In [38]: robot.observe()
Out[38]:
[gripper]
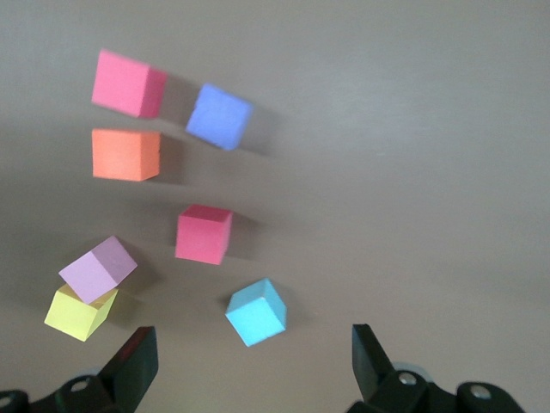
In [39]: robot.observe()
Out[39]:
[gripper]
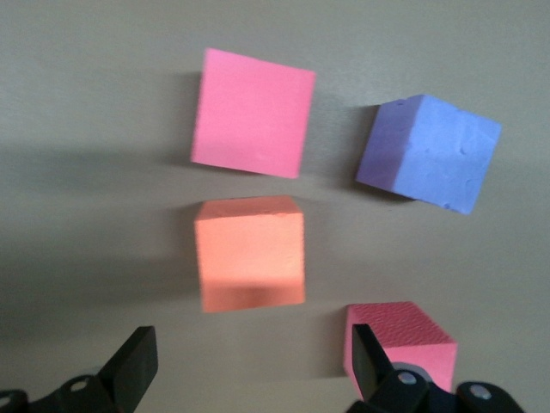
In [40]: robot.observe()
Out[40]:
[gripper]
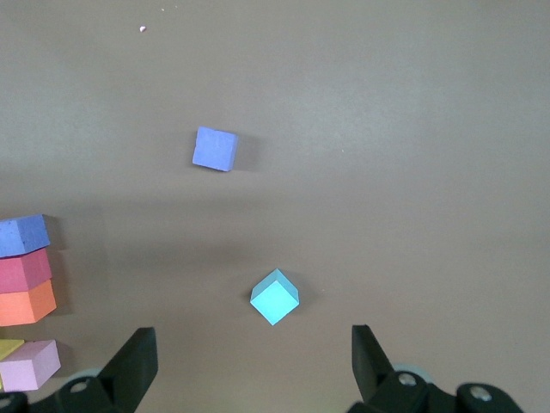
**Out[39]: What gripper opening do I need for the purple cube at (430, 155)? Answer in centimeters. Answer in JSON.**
{"answer_cm": 8.0}

